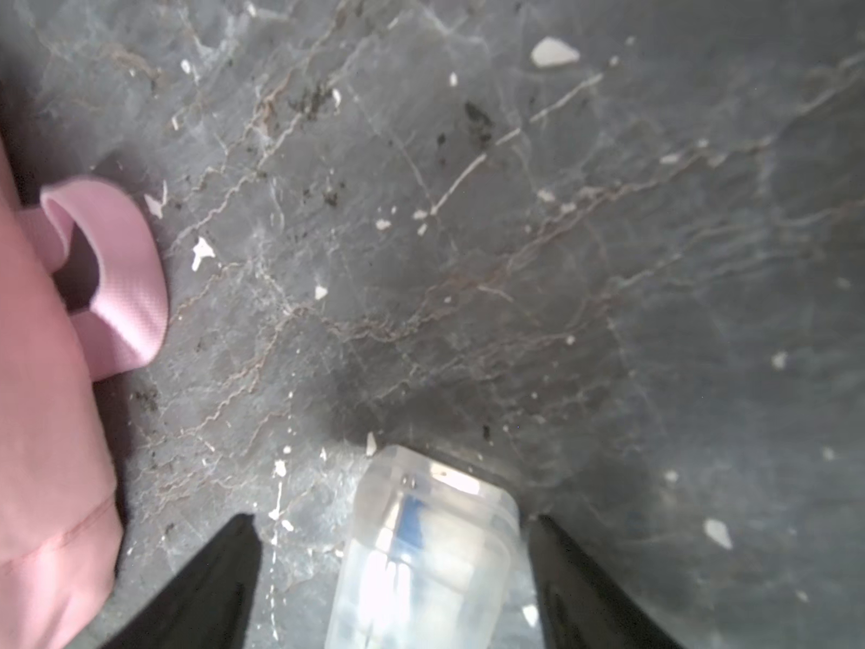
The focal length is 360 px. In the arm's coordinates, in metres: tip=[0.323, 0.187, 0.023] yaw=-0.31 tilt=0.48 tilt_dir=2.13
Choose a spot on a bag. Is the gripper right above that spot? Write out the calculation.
Bag: pixel (7, 512)
Spot straight below the gripper: (412, 496)
Offset right in the image ≈ -0.112 m
Offset up in the image ≈ -0.003 m
Image right, in the arm's axes = (cos(yaw), sin(yaw)) = (cos(-0.31), sin(-0.31)) = (0.952, -0.305)
Image up, in the arm's axes = (-sin(yaw), cos(yaw)) = (0.305, 0.952)
Move = offset right · image right + offset up · image up = -0.112 · (0.952, -0.305) + (-0.003) · (0.305, 0.952) = (-0.108, 0.031) m
New position = tip + move = (0.323, 0.187) + (-0.108, 0.031) = (0.215, 0.218) m
Distance to move = √((-0.108)² + 0.031²) = 0.112 m
Lined up (within 0.02 m)? 0.112 ≥ 0.02, so no
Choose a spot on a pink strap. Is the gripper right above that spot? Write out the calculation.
Pink strap: pixel (122, 325)
Spot straight below the gripper: (412, 496)
Offset right in the image ≈ -0.103 m
Offset up in the image ≈ 0.045 m
Image right, in the arm's axes = (cos(yaw), sin(yaw)) = (cos(-0.31), sin(-0.31)) = (0.952, -0.305)
Image up, in the arm's axes = (-sin(yaw), cos(yaw)) = (0.305, 0.952)
Move = offset right · image right + offset up · image up = -0.103 · (0.952, -0.305) + 0.045 · (0.305, 0.952) = (-0.084, 0.074) m
New position = tip + move = (0.323, 0.187) + (-0.084, 0.074) = (0.239, 0.261) m
Distance to move = √((-0.084)² + 0.074²) = 0.112 m
Lined up (within 0.02 m)? 0.112 ≥ 0.02, so no
